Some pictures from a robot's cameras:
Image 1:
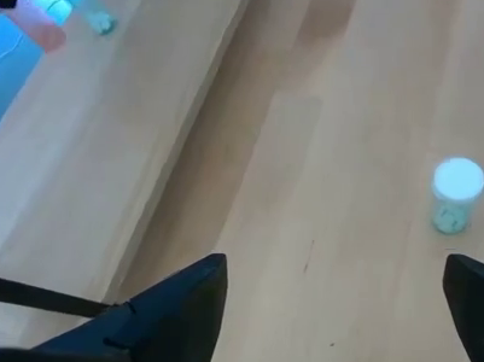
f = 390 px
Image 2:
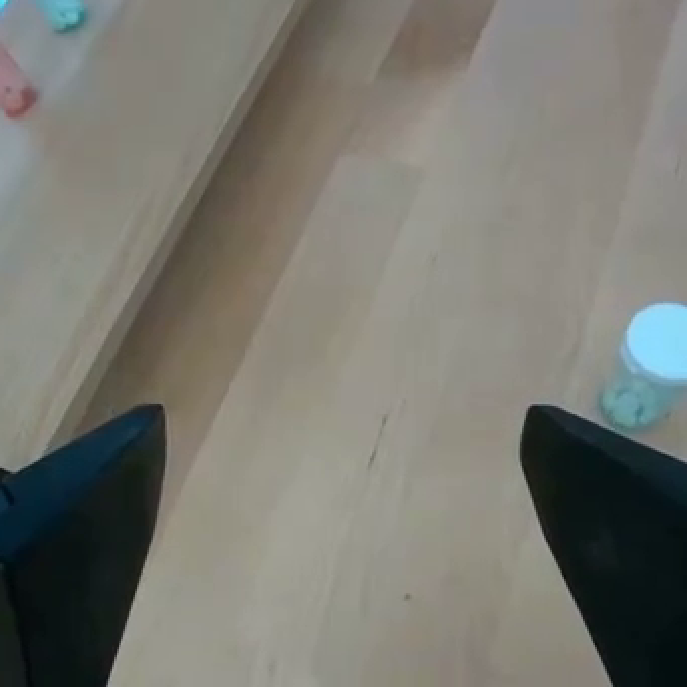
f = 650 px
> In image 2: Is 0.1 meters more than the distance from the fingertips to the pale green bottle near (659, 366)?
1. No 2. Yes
1
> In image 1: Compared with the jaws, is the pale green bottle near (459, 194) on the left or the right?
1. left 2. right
2
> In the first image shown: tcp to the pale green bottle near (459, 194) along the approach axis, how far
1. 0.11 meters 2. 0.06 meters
1
